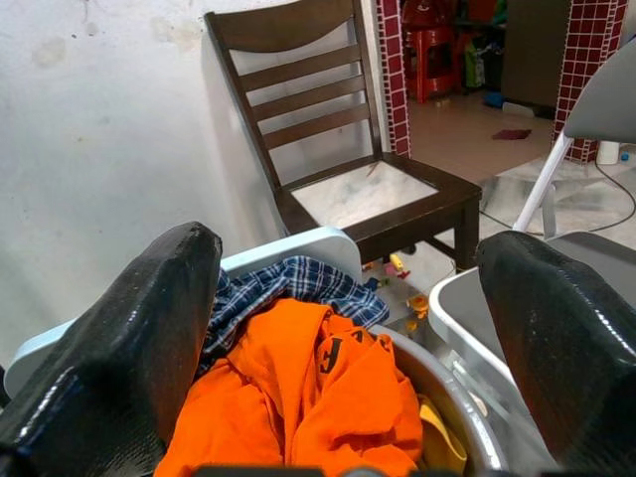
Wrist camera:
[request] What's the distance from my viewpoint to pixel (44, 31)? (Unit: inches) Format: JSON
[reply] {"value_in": 33.3}
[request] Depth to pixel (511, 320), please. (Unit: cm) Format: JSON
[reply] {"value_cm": 8.6}
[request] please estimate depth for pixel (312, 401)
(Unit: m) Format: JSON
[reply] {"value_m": 0.255}
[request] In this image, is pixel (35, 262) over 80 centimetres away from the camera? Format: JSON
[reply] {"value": true}
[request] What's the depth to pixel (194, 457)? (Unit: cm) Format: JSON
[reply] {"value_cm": 22.3}
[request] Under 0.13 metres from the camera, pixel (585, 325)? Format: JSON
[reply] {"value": true}
